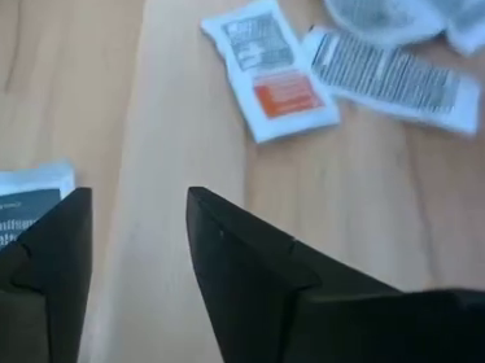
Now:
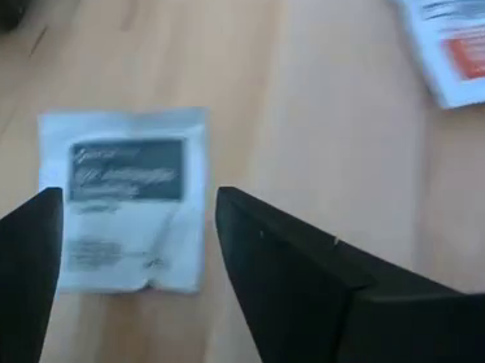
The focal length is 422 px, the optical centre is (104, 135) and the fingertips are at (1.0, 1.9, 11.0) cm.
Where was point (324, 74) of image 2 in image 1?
[171, 121]
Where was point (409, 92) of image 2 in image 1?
[234, 133]
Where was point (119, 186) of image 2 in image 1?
[5, 235]
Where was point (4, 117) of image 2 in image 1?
out of view
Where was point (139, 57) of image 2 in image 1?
[18, 117]
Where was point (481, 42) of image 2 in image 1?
[282, 86]
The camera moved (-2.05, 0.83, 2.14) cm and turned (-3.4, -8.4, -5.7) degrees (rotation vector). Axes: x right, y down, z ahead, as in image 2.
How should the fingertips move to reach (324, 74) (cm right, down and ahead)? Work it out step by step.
Match in image 1: (171, 121)
Lens distortion: small
With the camera's turn undone = (171, 121) rotated by (3.4, 8.4, 5.7) degrees = (239, 105)
Parallax in x = 239 - 324 = -85 px
Pixels from centre = 239 - 104 = 135 px
Depth = (focal length * move right - pixels from centre * move ahead) / parallax = (422 * (-2.05) - 135 * 2.14) / (-85) = (-865.1 - 288.9) / (-85) = -1154 / (-85) = 13.6 cm
Right of the camera = (x - centre x) * depth / focal length = (324 - 104) * 13.6 / 422 = 7.1 cm
Down from the camera = (y - centre y) * depth / focal length = (74 - 135) * 13.6 / 422 = -2.0 cm
Offset = (right, down, depth) - fingertips = (7.1, -2.0, 13.6) - (1.0, 1.9, 11.0) = (6.1, -3.9, 2.6) cm
Would the fingertips close on that exact spot? no
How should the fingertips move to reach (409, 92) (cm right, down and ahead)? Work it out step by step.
Match in image 1: (234, 133)
Lens distortion: small
With the camera's turn undone = (234, 133) rotated by (3.4, 8.4, 5.7) degrees = (306, 124)
Parallax in x = 306 - 409 = -103 px
Pixels from centre = 306 - 104 = 202 px
Depth = (focal length * move right - pixels from centre * move ahead) / parallax = (422 * (-2.05) - 202 * 2.14) / (-103) = (-865.1 - 432.28) / (-103) = -1297.38 / (-103) = 12.6 cm
Right of the camera: about 9.3 cm
Down from the camera: about -1.3 cm
Offset = (right, down, depth) - fingertips = (9.3, -1.3, 12.6) - (1.0, 1.9, 11.0) = (8.3, -3.2, 1.6) cm
Would the fingertips close on that exact spot? no
